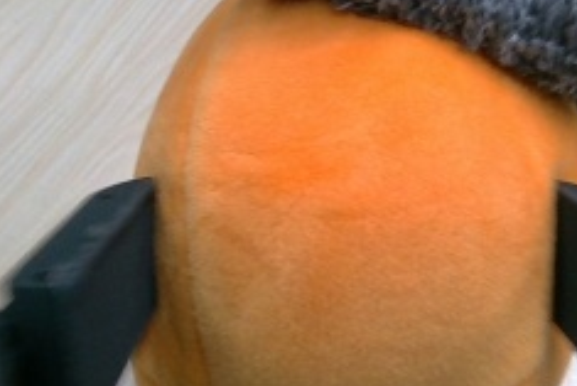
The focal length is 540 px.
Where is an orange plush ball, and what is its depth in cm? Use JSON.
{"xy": [354, 156], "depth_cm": 8.0}
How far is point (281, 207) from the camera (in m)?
0.08
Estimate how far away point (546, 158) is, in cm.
8.8
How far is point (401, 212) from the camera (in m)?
0.08
